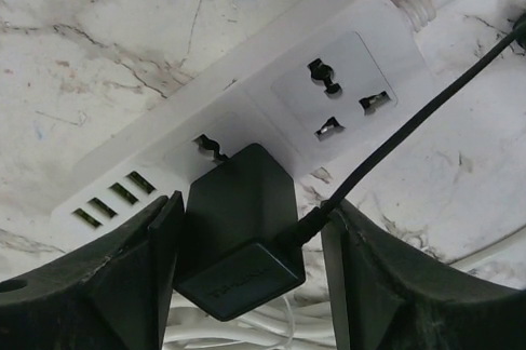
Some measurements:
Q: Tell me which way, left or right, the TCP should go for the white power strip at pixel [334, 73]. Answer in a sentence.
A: Horizontally, the white power strip at pixel [334, 73] is offset from the gripper to the right.
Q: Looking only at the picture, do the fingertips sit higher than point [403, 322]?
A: Yes.
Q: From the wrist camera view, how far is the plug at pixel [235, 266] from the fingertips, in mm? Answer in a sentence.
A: The Euclidean distance from the gripper fingertips to the plug at pixel [235, 266] is 29 millimetres.
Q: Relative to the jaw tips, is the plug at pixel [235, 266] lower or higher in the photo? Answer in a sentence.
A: The plug at pixel [235, 266] is lower in the photo.
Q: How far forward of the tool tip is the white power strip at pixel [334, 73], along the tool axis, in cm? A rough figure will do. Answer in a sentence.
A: Along the gripper's pointing direction, the white power strip at pixel [334, 73] lies ahead of the fingertips by 3 centimetres.
